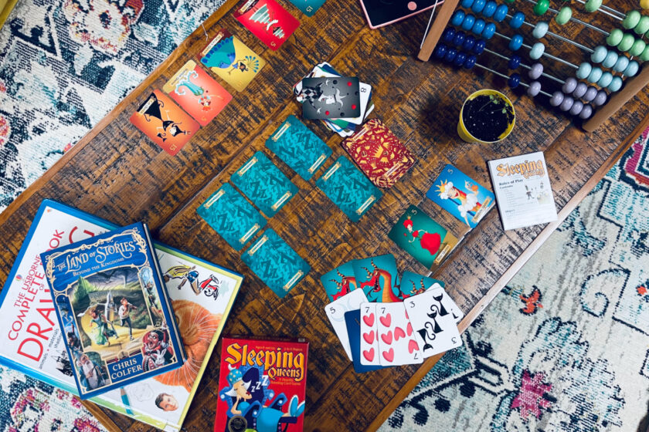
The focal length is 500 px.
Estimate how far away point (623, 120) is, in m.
0.80
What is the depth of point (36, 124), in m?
1.04
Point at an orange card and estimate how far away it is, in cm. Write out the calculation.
Position in the image: (164, 122)
Edges: (141, 104), (188, 140)
Size in pixels = sqrt((188 - 141)^2 + (140 - 104)^2) = 59 px
Physical size: about 9.0 cm
Distance from the camera = focal length * physical size / size in pixels = 500 * 9.0 / 59 = 76.3 cm
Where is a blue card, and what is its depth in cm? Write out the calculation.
Position in the image: (264, 183)
Edges: (243, 164), (285, 203)
Size in pixels = sqrt((285 - 243)^2 + (203 - 164)^2) = 57 px
Physical size: about 8.7 cm
Distance from the camera = focal length * physical size / size in pixels = 500 * 8.7 / 57 = 76.3 cm
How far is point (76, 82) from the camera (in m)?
1.05
